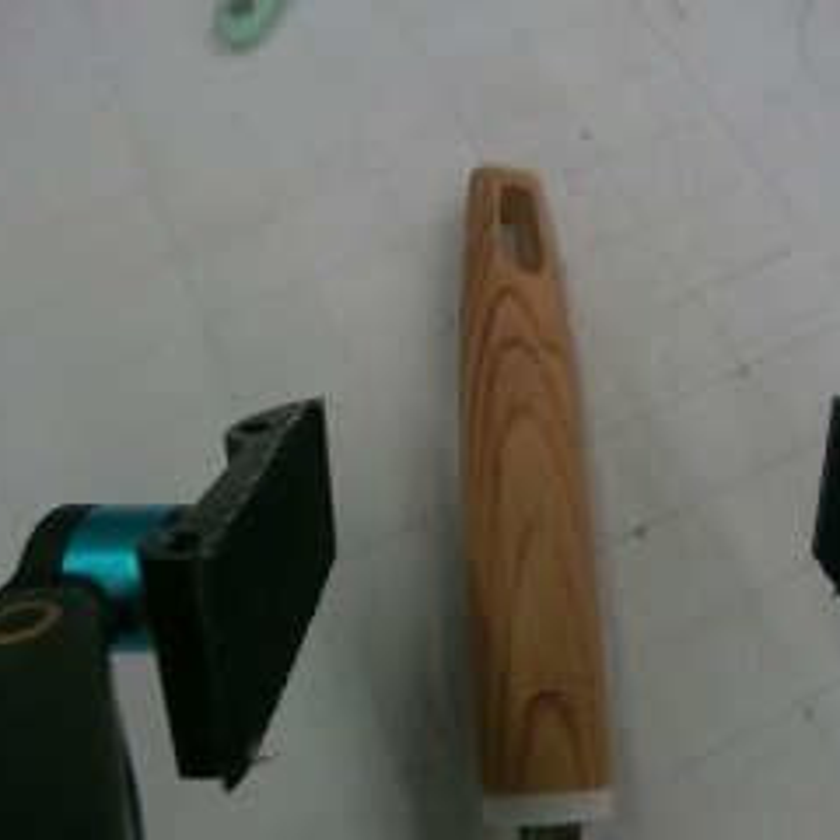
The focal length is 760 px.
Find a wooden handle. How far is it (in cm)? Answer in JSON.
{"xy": [537, 502], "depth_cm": 12.5}
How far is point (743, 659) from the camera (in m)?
0.134
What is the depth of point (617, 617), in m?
0.137
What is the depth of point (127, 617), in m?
0.069
